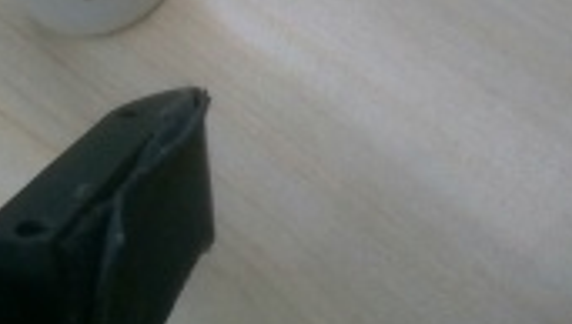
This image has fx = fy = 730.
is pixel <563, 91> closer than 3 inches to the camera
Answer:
no
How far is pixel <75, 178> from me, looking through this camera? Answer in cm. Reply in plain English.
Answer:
Pixel <75, 178> lies at roughly 7.5 centimetres from the camera.
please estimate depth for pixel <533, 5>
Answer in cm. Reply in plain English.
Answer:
Pixel <533, 5> lies at roughly 12.8 centimetres from the camera.
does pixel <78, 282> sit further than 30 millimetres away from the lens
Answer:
yes
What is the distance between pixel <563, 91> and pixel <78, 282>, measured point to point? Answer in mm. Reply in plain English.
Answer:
In the real scene, pixel <563, 91> and pixel <78, 282> are separated by 89 millimetres, point to point.
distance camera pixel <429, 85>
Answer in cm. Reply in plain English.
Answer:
Looking through the camera, pixel <429, 85> is about 12.8 centimetres away.
